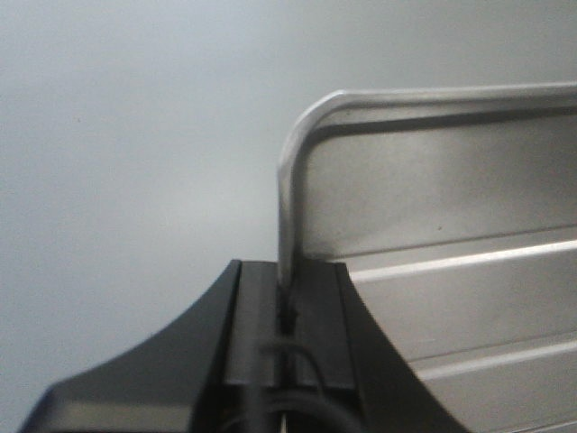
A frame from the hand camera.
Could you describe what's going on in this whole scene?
A dark gripper reaches in from the bottom of the view, with its jaws at the edge of a silvery, ridged object with a rounded corner and a raised rim. The object rests on a plain, pale grey-blue surface, and the nearest parts of the gripper look blurry.
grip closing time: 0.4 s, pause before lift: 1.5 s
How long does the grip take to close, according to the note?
The grip takes 0.4 s to close.
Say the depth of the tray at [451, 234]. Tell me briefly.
16.1 centimetres, roughly.
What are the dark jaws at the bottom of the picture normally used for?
Gripping and holding things
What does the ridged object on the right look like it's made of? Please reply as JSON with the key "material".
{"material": "metal"}
